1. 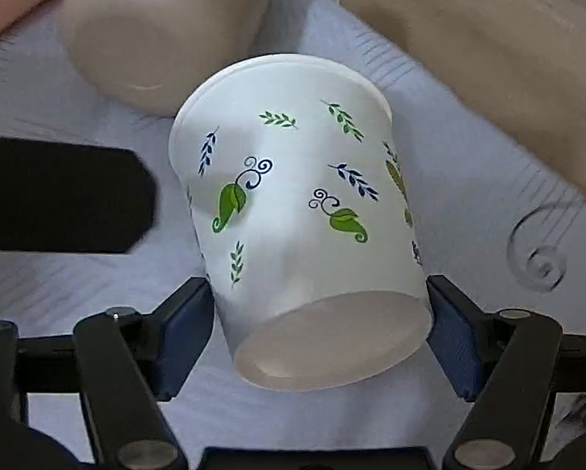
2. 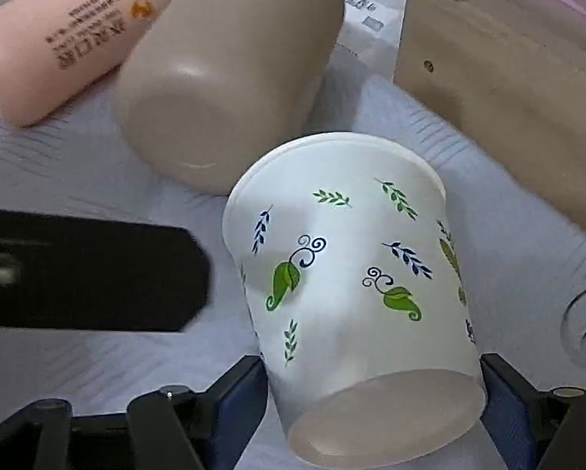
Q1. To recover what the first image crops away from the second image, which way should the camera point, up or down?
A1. up

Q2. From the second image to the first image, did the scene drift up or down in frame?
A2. up

